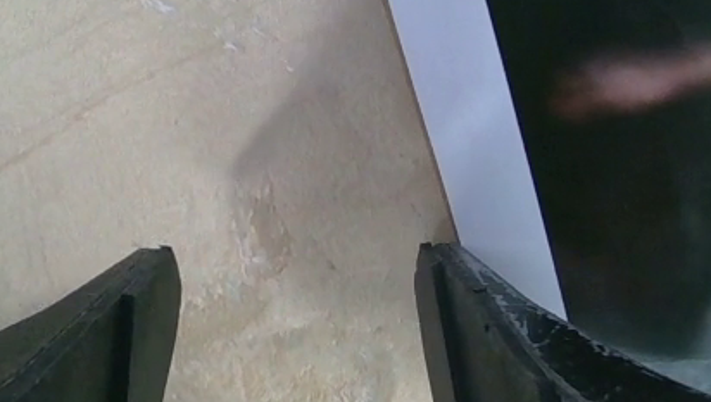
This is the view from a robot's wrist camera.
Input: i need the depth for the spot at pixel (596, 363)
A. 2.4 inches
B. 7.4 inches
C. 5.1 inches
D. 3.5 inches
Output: D. 3.5 inches
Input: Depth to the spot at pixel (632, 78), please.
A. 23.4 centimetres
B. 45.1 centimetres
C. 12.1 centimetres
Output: C. 12.1 centimetres
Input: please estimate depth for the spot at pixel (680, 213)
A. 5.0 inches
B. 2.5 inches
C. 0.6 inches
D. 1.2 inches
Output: A. 5.0 inches
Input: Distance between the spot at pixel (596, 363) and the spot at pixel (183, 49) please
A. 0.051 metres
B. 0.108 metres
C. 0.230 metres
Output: B. 0.108 metres
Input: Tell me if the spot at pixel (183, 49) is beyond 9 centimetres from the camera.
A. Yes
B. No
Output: A. Yes
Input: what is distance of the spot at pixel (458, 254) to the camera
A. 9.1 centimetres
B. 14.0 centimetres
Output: B. 14.0 centimetres
